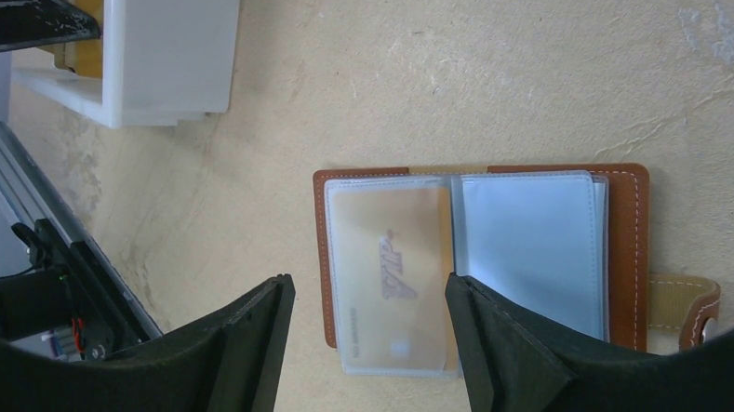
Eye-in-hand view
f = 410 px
Q1. Counting pixel columns from the left edge, does the orange-yellow card @ <389, 263> sit in a lower-numbered column than the tan strap @ <687, 305>?
A1. Yes

Q2. Would shoving the light blue card @ <528, 249> leftward bring it closer to the middle of the picture?
A2. Yes

Q3. Quick one: tapping the tan strap @ <687, 305> to move it farther from the orange-yellow card @ <389, 263>. left or right side, as seen in the image?
A3. Left

Q4. Drag the light blue card @ <528, 249> horizontally toward the nearest side edge of the frame. Which of its sides is at the back, left or right?
A4. Left

